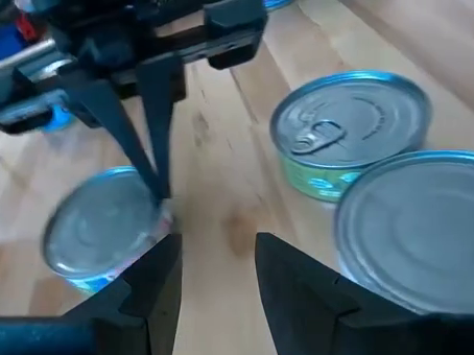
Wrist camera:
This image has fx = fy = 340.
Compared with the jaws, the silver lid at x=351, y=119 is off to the right.
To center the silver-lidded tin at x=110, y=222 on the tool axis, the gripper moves 62 millimeters to the left and 37 millimeters down.
